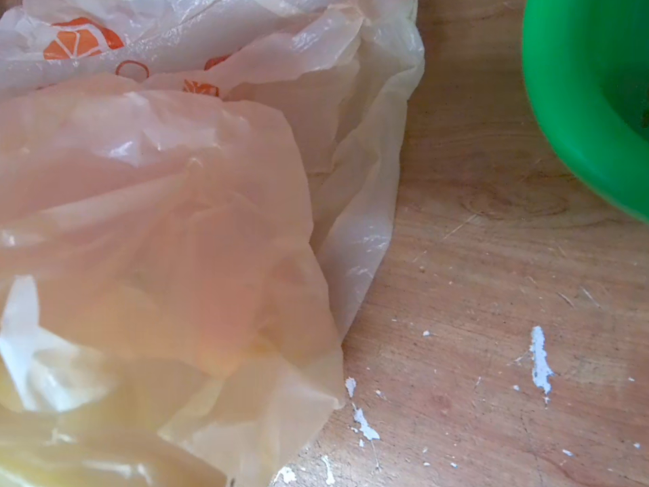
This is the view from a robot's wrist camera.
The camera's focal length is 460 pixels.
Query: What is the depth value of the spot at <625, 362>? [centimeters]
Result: 23
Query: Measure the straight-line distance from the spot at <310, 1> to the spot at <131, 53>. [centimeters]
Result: 12
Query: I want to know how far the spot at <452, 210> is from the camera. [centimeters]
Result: 26
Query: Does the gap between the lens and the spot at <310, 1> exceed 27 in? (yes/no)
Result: No
